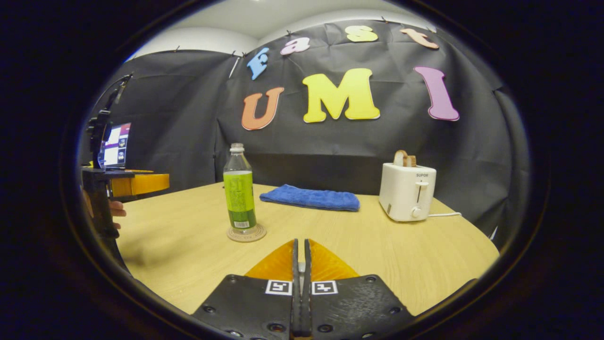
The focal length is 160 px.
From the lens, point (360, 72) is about 49.6 centimeters away.
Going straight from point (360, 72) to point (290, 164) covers 60.8 centimeters.
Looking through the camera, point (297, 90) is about 66.1 centimeters away.
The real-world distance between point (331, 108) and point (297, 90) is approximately 22.9 centimeters.
